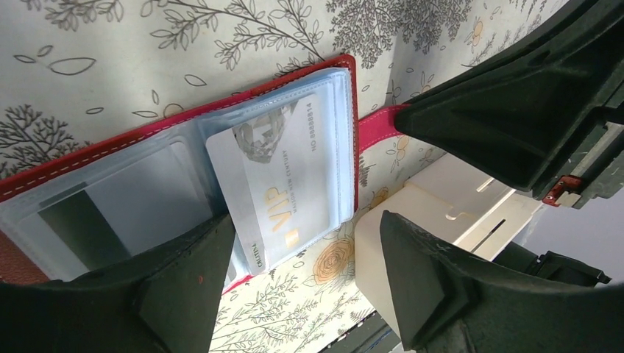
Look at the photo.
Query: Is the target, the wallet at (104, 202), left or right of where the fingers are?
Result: Left.
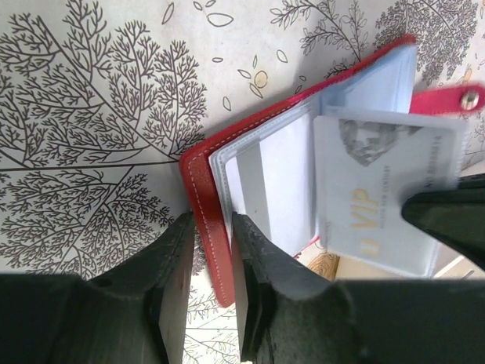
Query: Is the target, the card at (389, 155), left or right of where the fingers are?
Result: Right.
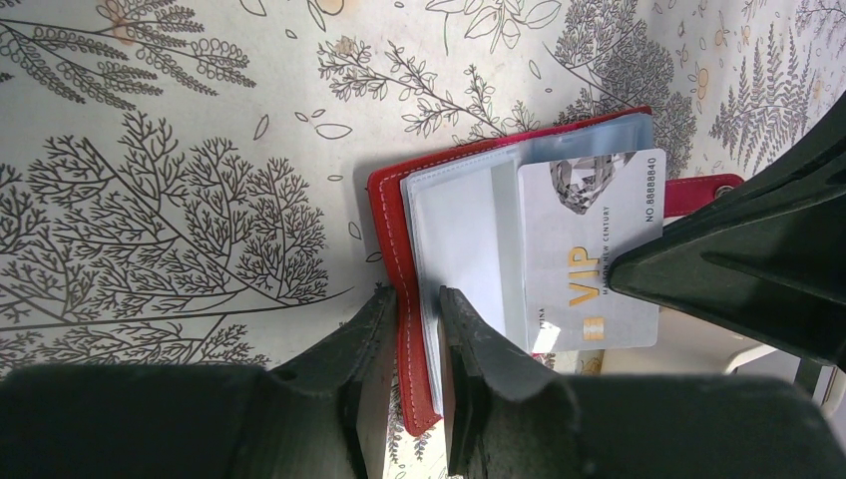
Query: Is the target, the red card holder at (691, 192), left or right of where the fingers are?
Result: Right.
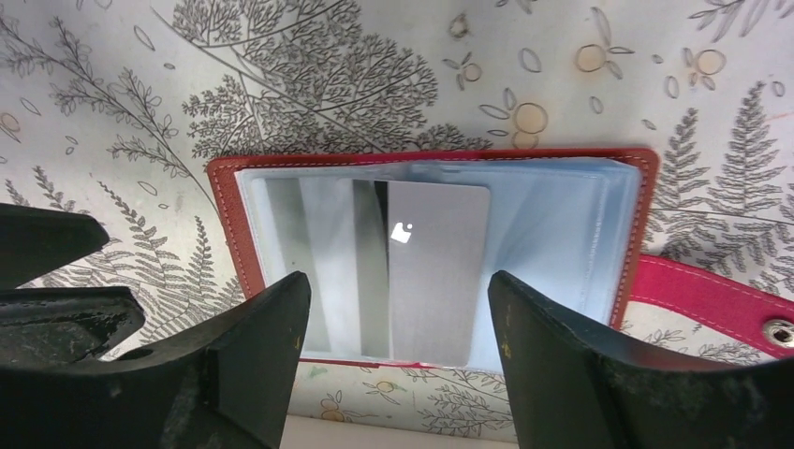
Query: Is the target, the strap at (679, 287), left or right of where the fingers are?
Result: Right.
